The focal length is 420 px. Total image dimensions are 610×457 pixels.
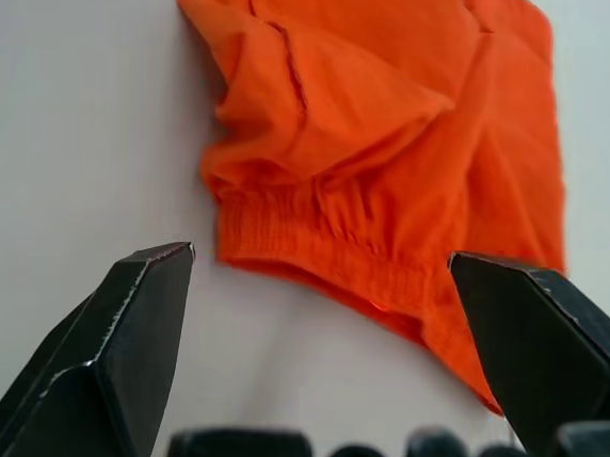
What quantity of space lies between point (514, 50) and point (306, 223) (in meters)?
0.207

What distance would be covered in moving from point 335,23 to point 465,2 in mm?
90

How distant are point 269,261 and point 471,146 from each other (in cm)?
12.3

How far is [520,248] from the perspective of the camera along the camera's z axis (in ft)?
0.646

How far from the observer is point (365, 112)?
0.156 meters

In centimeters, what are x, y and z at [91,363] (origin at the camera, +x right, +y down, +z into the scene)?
(-2.9, 1.8, 5.5)

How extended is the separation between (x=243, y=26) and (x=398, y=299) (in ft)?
0.414

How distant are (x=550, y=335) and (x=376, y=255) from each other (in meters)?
0.117

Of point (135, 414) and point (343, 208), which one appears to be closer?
point (135, 414)

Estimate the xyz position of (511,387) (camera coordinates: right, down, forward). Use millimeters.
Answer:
(37, 29, 76)

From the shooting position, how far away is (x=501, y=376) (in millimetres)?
79

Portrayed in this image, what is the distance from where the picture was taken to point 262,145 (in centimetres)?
15.1

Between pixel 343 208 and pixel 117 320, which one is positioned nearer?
pixel 117 320

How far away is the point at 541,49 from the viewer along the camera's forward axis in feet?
0.963

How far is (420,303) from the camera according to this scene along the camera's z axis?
0.186 metres

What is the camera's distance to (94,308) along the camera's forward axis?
0.064 metres

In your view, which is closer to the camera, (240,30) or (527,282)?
(527,282)

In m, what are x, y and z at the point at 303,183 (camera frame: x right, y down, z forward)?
(-0.001, -0.018, 0.174)

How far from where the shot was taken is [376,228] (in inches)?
7.33

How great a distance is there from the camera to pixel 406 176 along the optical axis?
0.642 ft

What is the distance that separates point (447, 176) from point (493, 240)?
3.7 centimetres
